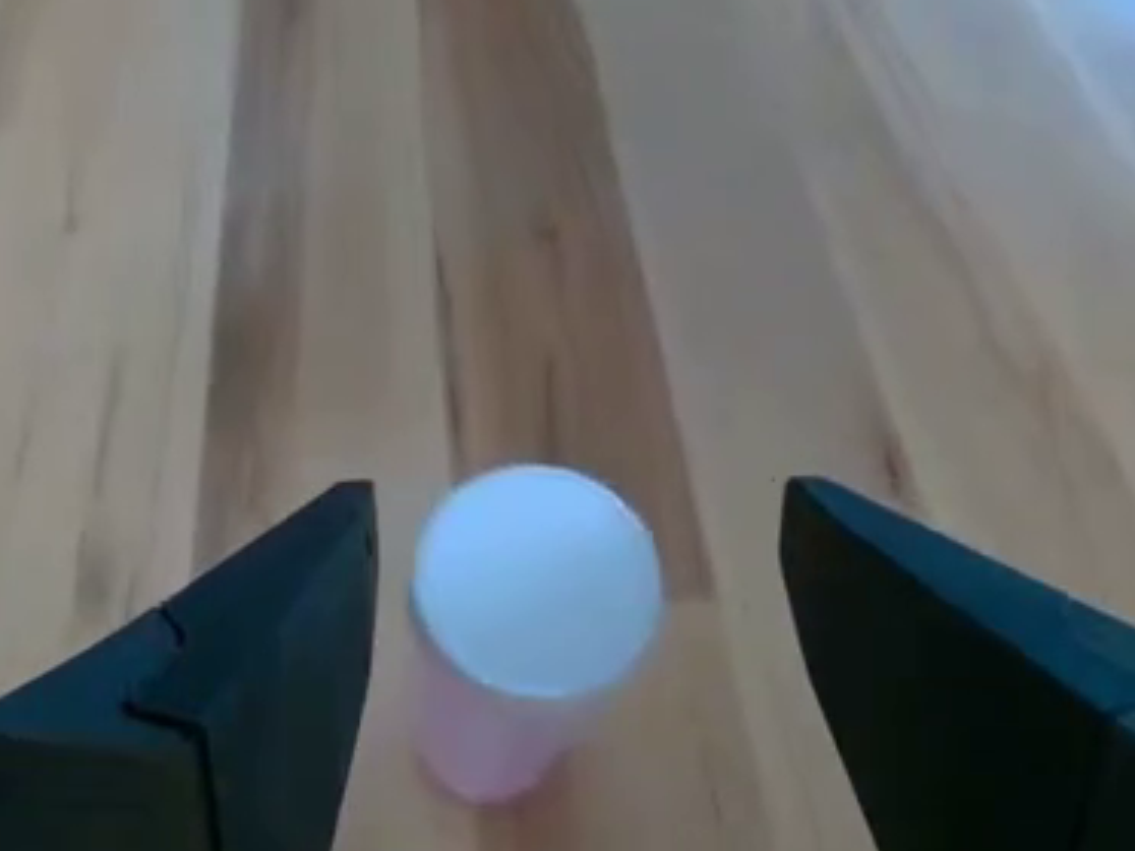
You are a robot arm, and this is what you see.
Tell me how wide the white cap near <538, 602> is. 2.6 cm
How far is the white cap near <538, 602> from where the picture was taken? 10.2 cm
